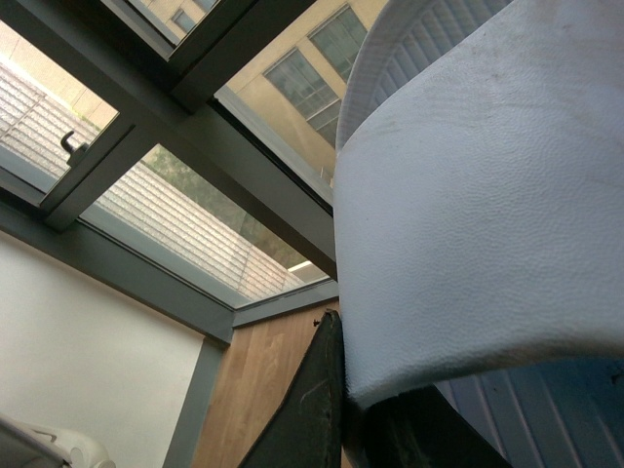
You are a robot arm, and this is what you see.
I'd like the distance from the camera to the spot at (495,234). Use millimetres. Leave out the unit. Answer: 63
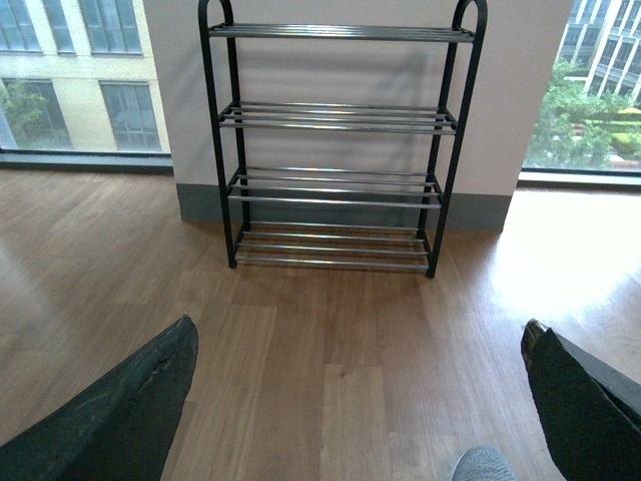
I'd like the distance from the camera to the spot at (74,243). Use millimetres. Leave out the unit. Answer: 1069
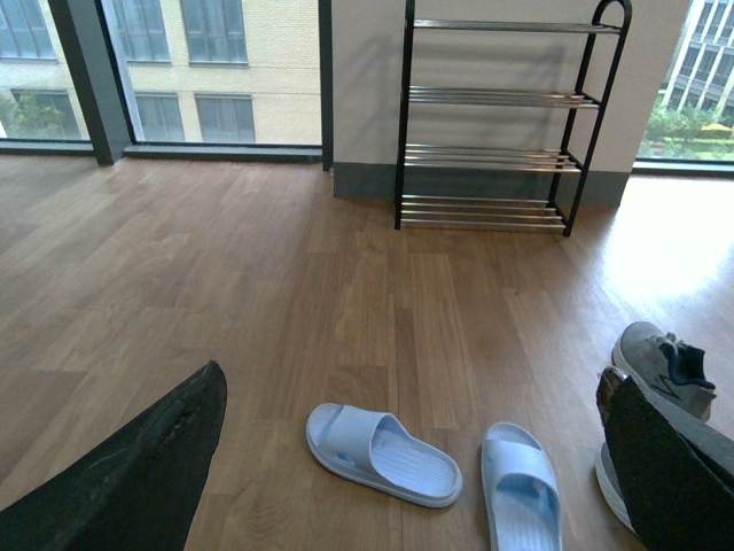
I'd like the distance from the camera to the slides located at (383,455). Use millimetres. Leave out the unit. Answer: 641
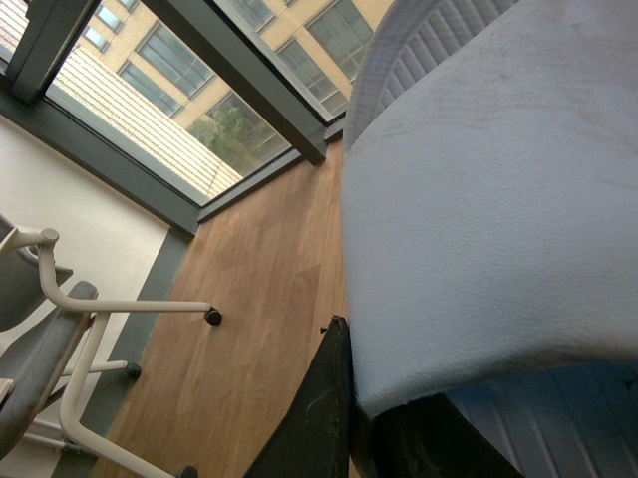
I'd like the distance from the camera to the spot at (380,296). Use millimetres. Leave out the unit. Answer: 76
